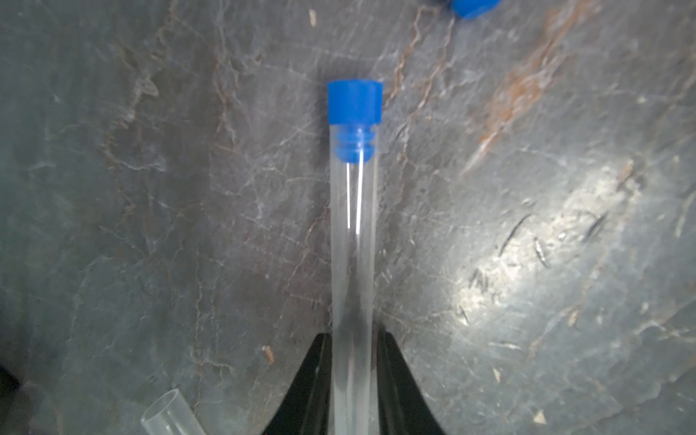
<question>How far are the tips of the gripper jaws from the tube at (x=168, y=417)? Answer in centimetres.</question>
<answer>I estimate 10.5 centimetres.</answer>
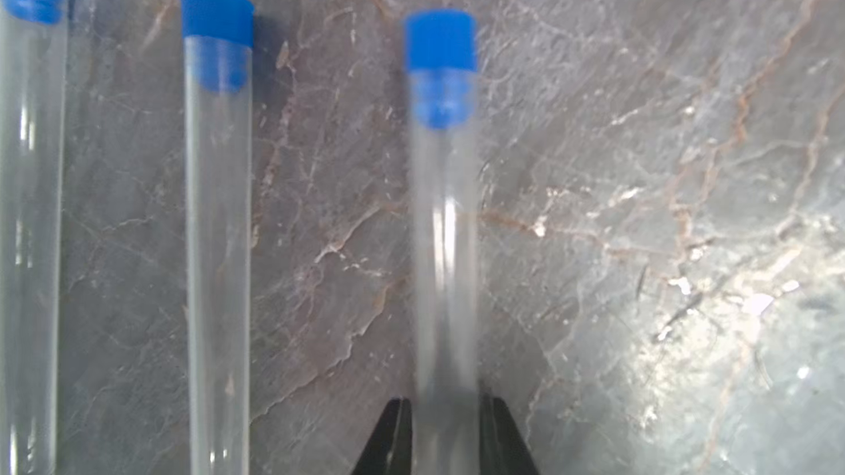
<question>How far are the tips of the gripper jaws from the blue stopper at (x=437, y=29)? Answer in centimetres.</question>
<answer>I estimate 8.9 centimetres.</answer>
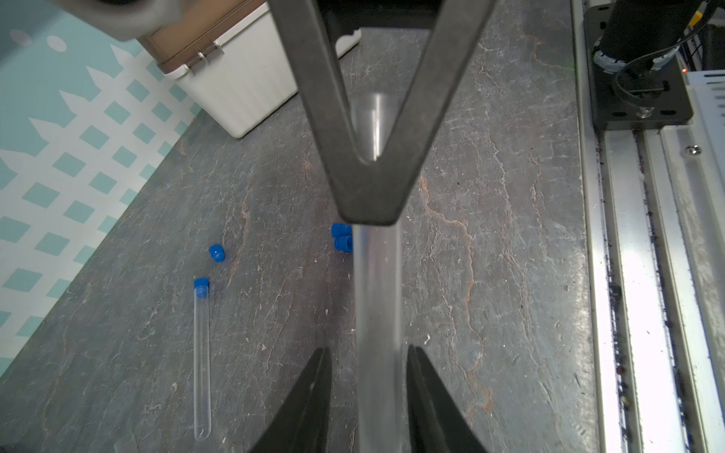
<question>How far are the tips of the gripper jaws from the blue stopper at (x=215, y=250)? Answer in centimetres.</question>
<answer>I estimate 31.3 centimetres.</answer>
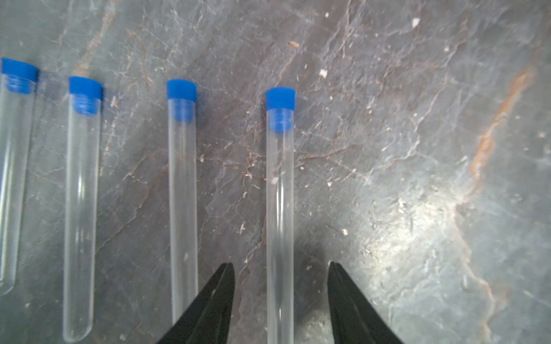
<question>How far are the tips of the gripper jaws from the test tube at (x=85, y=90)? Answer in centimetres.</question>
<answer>I estimate 16.0 centimetres.</answer>
